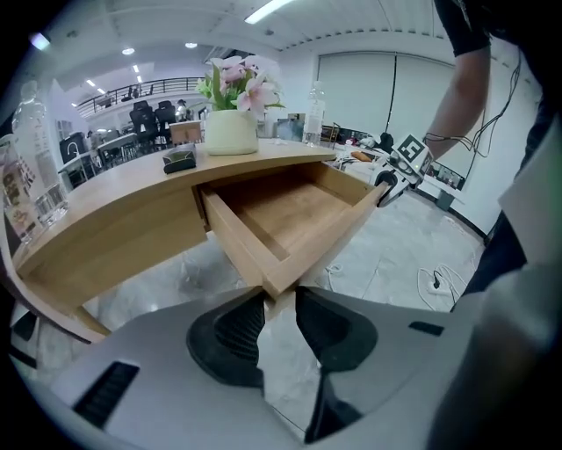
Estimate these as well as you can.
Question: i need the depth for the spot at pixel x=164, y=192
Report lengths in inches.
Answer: 5.0 inches from the camera.

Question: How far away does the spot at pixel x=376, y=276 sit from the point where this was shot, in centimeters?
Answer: 54.1 centimeters, roughly.

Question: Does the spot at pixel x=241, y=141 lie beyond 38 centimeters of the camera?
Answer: No

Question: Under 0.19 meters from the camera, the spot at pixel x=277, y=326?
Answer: No

